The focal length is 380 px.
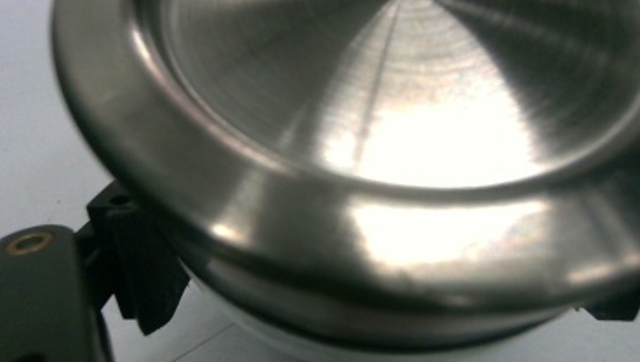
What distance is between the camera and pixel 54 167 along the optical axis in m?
0.154

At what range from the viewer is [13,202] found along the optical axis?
0.147 m

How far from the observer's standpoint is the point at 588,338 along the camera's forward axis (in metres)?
0.118

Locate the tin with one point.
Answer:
(404, 154)

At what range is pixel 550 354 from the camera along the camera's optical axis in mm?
116

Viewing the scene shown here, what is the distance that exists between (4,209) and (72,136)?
0.036m

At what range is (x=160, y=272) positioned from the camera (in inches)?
3.31

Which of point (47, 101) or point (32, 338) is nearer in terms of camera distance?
point (32, 338)

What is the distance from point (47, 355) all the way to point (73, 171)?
0.396 ft

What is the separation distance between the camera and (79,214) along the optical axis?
0.144 metres

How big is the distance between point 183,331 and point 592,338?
13.4 cm

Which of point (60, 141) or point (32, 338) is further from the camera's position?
point (60, 141)

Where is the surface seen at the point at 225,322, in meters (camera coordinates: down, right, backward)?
(0.047, -0.031, -0.125)

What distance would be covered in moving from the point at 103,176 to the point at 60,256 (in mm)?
92

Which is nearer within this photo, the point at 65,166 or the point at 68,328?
the point at 68,328

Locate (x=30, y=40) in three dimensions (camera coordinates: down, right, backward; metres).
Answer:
(-0.066, -0.135, -0.183)

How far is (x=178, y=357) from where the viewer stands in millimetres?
121

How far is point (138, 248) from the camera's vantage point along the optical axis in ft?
0.259
